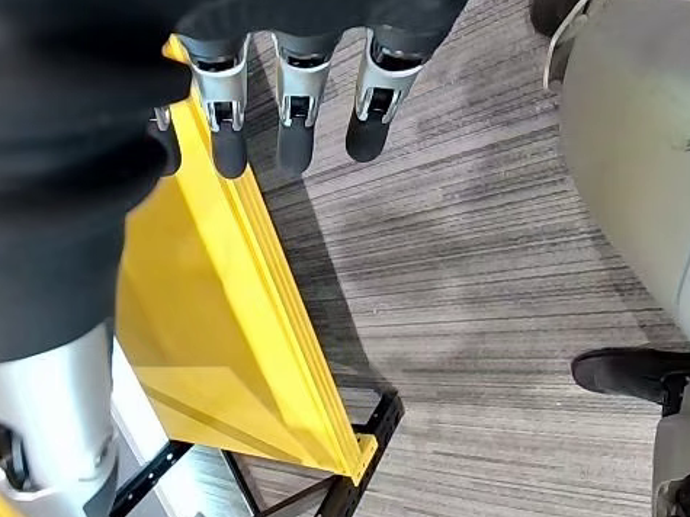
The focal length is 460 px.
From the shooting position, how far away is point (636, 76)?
18.2cm

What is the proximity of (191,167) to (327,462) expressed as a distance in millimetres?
462

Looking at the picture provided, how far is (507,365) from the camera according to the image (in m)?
0.71

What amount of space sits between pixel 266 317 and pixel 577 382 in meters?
0.42

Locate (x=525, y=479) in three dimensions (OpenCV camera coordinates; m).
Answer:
(0.280, 0.351, 0.790)

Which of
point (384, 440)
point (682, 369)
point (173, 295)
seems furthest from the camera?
point (384, 440)

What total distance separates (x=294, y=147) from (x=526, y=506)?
0.84 m

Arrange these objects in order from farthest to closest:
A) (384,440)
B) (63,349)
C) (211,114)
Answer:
(384,440), (211,114), (63,349)

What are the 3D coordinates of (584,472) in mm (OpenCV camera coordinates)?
(343, 312, 737)

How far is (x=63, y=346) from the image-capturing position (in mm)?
61

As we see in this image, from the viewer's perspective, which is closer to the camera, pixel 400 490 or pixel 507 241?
pixel 507 241

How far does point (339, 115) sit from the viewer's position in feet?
2.15

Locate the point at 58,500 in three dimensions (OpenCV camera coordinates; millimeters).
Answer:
(-51, 43, 76)

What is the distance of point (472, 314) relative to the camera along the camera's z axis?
70.2 cm

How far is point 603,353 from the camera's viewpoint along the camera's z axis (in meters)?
0.65

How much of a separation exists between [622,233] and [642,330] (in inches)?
20.10

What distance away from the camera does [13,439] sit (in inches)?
2.58

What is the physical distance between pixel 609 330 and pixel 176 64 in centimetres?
67.9

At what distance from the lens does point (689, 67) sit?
0.16 m

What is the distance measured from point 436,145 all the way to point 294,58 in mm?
510

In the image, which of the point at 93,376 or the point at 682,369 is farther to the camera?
the point at 682,369

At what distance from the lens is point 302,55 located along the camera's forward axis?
132 mm
